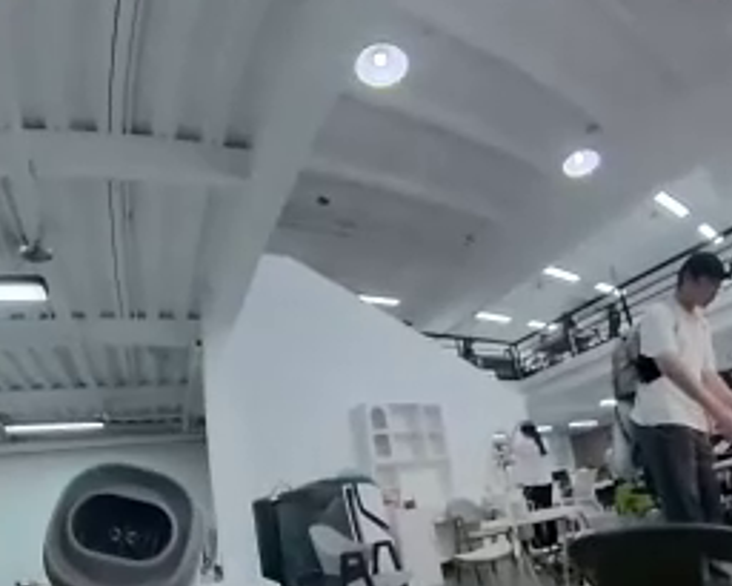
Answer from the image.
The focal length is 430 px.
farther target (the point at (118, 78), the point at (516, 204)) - the point at (516, 204)
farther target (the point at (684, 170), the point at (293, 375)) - the point at (684, 170)
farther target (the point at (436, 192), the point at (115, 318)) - the point at (436, 192)
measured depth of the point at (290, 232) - 819 centimeters
